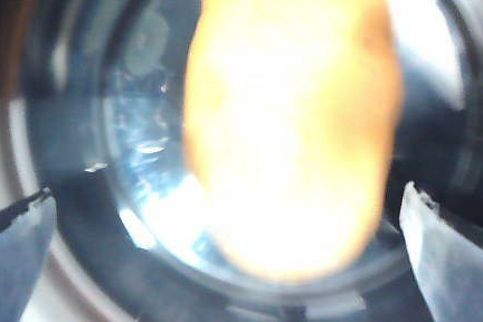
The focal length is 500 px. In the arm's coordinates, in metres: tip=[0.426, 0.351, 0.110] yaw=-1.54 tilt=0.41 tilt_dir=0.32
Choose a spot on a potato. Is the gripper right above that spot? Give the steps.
Potato: at (293, 96)
Spot straight below the gripper: (238, 204)
Gap right in the picture ≈ 0.015 m
Gap up in the picture ≈ 0.028 m
Picture right, in the arm's axes = (cos(yaw), sin(yaw)) = (cos(-1.54), sin(-1.54)) = (0.031, -1.000)
Picture up, in the arm's axes = (-sin(yaw), cos(yaw)) = (1.000, 0.031)
Move = gap right × picture right + gap up × picture up = 0.015 × (0.031, -1.000) + 0.028 × (1.000, 0.031) = (0.028, -0.014) m
Target = tip + move = (0.426, 0.351) + (0.028, -0.014) = (0.454, 0.337) m
Distance to move = √(0.028² + (-0.014)²) = 0.031 m
Lined up (within 0.02 m)? 0.031 ≥ 0.02, so no
